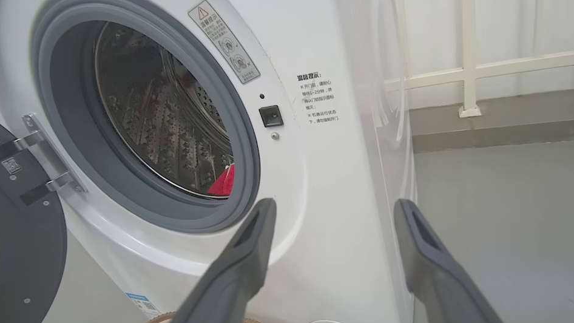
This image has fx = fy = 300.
Query: I'd like the distance from the camera to point (349, 265). (in cm)
Result: Estimated at 33.3 cm.
Query: How far does point (205, 19) lie from the point of view of this shot? (in cm)
Result: The camera is 26.8 cm from point (205, 19).
Query: Could you estimate how far point (130, 133) is from the camera? (in cm)
Result: It's roughly 54.4 cm from the lens.
Query: camera to point (480, 260) distance pls
(in cm)
Result: I'd say 54.3 cm.
Query: Please report the distance between the lens and point (91, 70). (in cm)
Result: Its depth is about 44.4 cm.
Query: How long would a straight line from point (403, 141) to point (480, 260) be? (in cm)
Result: Close to 30.3 cm.
Query: Give the 3D distance separating point (205, 19) and point (349, 265). (in cm)
Result: roughly 28.7 cm
